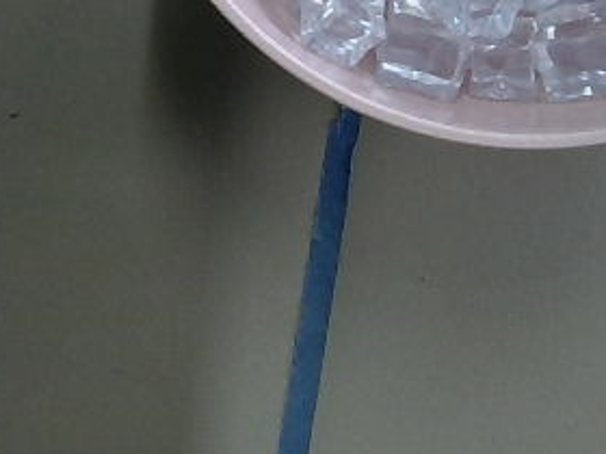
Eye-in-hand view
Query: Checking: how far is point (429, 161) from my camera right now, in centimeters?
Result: 34.2 cm
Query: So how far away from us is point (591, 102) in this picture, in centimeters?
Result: 27.3 cm
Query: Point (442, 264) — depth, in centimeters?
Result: 34.4 cm
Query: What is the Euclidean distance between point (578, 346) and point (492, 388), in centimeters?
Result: 3.3 cm
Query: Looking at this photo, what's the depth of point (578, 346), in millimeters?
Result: 345 mm
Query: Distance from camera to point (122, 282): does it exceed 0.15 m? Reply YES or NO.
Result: YES
